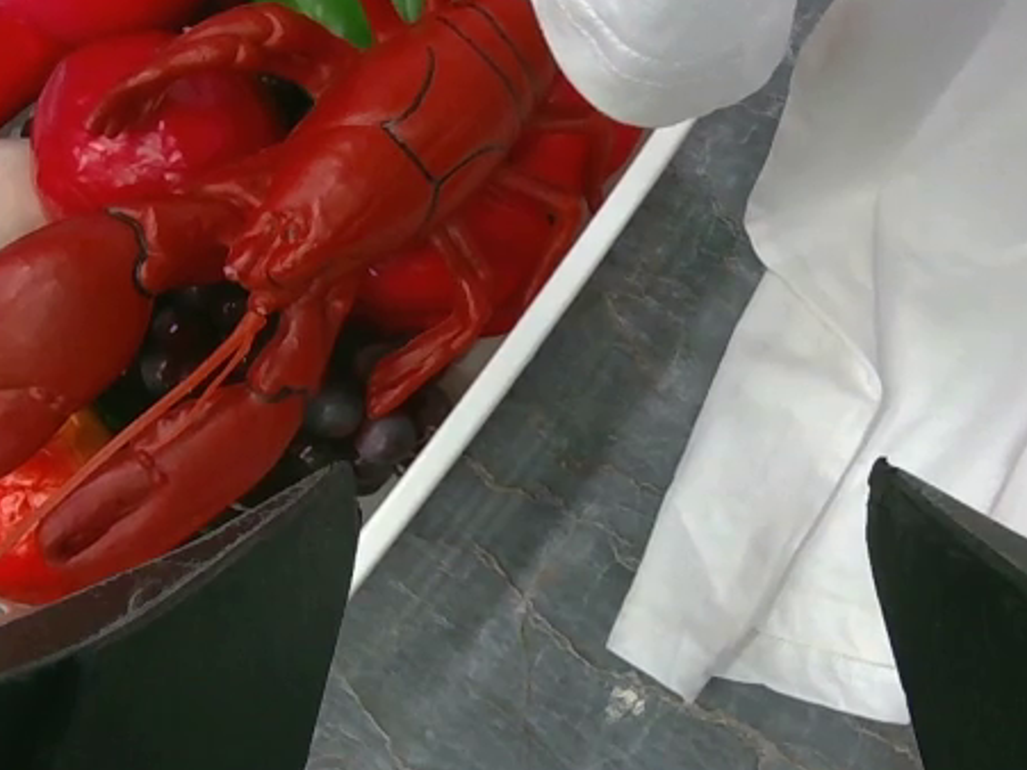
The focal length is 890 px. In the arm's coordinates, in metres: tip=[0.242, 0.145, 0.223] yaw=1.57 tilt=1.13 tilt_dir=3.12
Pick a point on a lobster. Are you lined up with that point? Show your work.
Lobster: pixel (411, 128)
Spot straight below the gripper: (589, 561)
Offset right in the picture: about -0.052 m
Offset up in the picture: about 0.111 m
Picture right, in the arm's axes = (cos(yaw), sin(yaw)) = (cos(1.57), sin(1.57)) = (0.001, 1.000)
Picture up, in the arm's axes = (-sin(yaw), cos(yaw)) = (-1.000, 0.001)
Move = offset right * picture right + offset up * picture up = -0.052 * (0.001, 1.000) + 0.111 * (-1.000, 0.001) = (-0.111, -0.052) m
Goal = tip + move = (0.242, 0.145) + (-0.111, -0.052) = (0.131, 0.093) m
Length of the move = sqrt((-0.111)^2 + (-0.052)^2) = 0.123 m
Lined up (within 0.02 m)? 0.123 >= 0.02, so no
